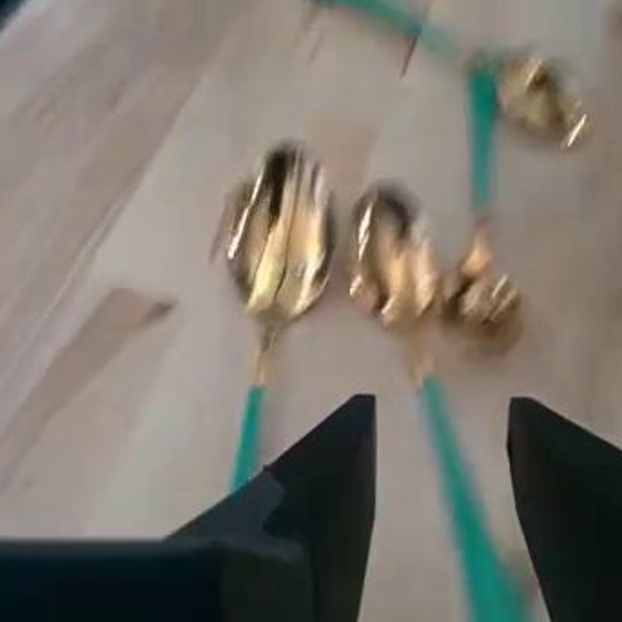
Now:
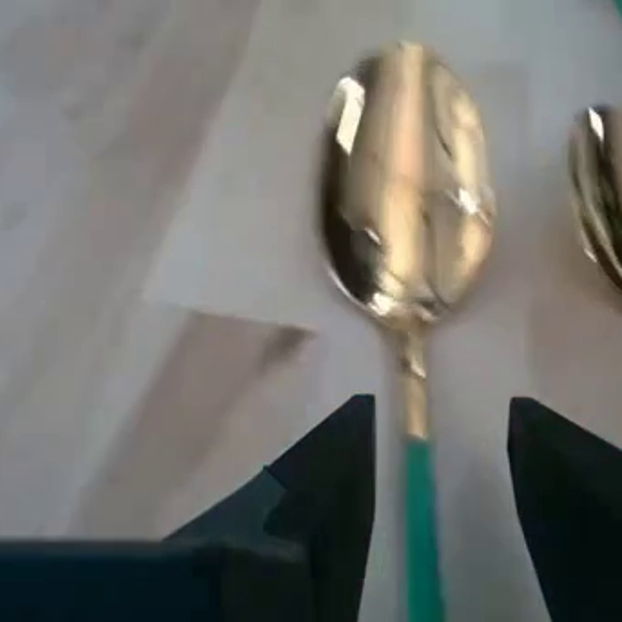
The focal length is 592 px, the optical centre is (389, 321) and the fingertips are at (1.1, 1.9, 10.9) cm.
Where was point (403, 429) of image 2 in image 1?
[251, 392]
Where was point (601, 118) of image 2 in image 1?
[378, 198]
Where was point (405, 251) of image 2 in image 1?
[276, 271]
